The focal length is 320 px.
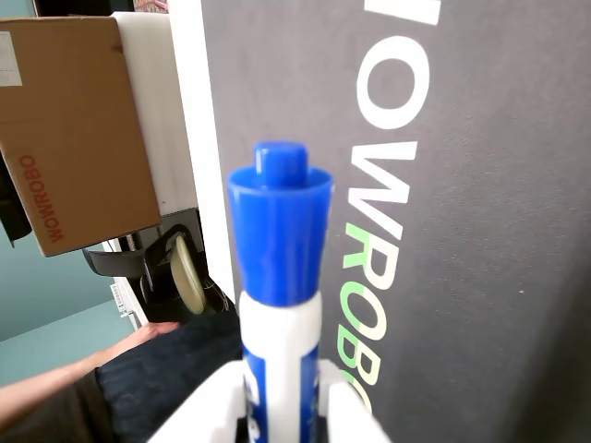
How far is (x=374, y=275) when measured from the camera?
0.192 m

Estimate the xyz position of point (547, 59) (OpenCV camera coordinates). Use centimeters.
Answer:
(8.1, -5.3, 10.1)

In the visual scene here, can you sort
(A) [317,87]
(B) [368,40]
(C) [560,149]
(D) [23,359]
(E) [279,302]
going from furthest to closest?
(D) [23,359]
(A) [317,87]
(B) [368,40]
(C) [560,149]
(E) [279,302]

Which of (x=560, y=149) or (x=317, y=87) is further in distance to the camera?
(x=317, y=87)

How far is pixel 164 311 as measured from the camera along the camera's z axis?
2651 mm

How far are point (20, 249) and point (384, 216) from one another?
3180mm

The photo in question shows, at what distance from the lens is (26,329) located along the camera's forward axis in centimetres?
274.5

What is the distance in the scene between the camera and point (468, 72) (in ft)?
0.396

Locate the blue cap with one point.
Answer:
(281,226)

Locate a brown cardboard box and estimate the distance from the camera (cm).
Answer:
(78, 128), 60.2 cm

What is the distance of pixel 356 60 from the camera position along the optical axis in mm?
159

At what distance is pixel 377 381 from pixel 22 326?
11.609 feet

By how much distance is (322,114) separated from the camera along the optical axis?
0.189 m

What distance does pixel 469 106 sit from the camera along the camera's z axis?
0.407 ft

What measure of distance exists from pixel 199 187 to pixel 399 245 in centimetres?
29.8

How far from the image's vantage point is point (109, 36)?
577mm

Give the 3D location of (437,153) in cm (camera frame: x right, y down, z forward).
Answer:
(6.2, -3.1, 14.0)

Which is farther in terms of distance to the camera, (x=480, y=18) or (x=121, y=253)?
(x=121, y=253)

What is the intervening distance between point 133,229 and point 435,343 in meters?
0.728
